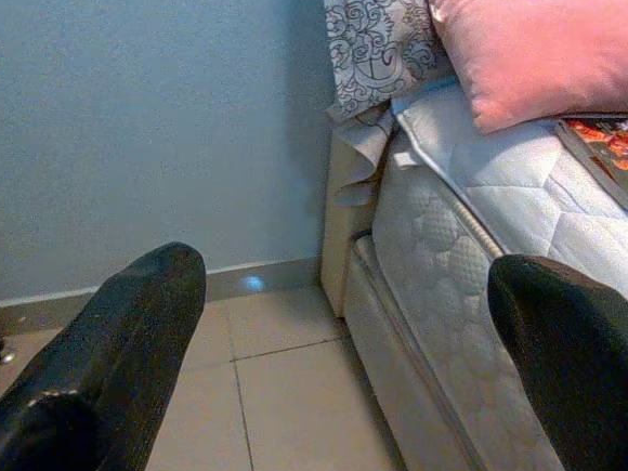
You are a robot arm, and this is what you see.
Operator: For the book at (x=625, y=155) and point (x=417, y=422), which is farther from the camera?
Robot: Point (x=417, y=422).
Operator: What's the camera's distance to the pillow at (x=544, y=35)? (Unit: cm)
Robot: About 47.8 cm.
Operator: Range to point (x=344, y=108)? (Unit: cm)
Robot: About 63.6 cm.
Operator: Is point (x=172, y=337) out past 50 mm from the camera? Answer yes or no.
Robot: Yes.
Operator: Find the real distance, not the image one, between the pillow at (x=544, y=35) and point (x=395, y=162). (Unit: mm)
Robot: About 245 mm.
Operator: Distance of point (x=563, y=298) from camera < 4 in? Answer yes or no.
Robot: Yes.
